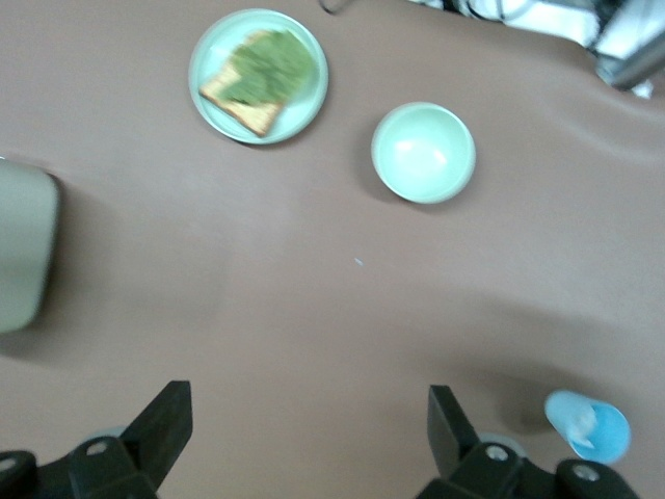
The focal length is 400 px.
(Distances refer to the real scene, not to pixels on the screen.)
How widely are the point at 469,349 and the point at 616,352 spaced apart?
0.215 meters

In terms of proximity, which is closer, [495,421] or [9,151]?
[495,421]

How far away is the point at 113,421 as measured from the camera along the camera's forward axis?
0.610 metres

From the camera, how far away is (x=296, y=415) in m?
0.599

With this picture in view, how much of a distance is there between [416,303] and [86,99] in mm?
598

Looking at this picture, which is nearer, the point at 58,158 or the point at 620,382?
the point at 620,382

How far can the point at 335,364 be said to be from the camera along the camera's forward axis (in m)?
0.599

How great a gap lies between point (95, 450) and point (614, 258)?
2.225ft

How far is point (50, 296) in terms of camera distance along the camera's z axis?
24.35 inches

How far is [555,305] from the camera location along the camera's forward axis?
58.9 centimetres

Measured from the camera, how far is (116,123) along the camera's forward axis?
0.622m

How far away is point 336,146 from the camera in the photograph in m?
0.608

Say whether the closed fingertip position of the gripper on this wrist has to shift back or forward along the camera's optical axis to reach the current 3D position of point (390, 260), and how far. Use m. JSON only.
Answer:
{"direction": "forward", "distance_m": 0.436}

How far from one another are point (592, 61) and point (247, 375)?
69.9cm

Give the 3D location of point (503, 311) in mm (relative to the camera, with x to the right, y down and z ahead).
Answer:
(247, 84, 591)

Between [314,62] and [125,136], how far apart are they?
0.313m

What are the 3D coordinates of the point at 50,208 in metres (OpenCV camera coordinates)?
(-0.426, -0.068, 0.596)

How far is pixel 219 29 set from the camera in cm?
60.2

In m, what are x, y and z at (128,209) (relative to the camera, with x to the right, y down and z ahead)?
(-0.320, -0.069, 0.618)

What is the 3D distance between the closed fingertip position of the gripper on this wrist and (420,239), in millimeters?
463

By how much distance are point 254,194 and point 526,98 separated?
1.423 ft

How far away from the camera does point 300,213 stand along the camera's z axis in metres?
0.607

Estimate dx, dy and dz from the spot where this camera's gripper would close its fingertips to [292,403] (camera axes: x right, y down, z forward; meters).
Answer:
(-0.054, 0.161, 0.436)

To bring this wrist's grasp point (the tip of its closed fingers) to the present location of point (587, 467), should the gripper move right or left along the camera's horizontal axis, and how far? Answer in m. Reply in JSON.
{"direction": "right", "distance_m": 0.072}
